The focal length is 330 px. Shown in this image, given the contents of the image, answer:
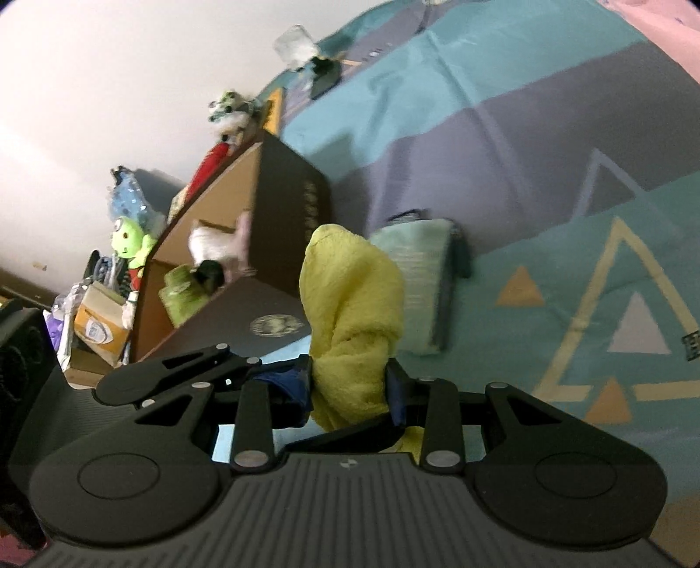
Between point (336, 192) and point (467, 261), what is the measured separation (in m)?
0.190

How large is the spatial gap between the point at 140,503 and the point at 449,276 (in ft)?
0.746

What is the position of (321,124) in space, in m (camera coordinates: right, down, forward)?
(-0.044, -0.245, 0.450)

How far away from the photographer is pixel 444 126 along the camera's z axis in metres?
0.291

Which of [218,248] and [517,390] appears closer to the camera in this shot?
[517,390]

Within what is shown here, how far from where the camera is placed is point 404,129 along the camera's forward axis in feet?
1.073

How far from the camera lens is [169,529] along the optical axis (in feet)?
0.119

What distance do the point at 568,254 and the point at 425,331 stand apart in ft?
0.377

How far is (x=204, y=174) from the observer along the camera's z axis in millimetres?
620

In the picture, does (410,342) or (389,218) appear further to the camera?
(389,218)

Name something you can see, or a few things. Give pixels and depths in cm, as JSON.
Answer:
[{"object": "yellow cloth", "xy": [350, 297], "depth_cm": 15.3}, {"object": "pale mint folded cloth", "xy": [420, 280], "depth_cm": 24.0}, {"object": "open cardboard box", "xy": [228, 197], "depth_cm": 40.0}]

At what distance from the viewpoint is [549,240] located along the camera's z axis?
0.636 ft

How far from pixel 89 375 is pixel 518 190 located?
55.01 inches

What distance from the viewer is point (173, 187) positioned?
0.862 metres

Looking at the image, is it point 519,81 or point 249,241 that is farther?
point 519,81

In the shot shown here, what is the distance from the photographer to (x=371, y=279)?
0.509 ft

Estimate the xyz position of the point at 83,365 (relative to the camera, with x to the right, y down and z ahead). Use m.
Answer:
(-0.977, 0.291, 0.867)

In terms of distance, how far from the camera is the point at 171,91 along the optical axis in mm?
584
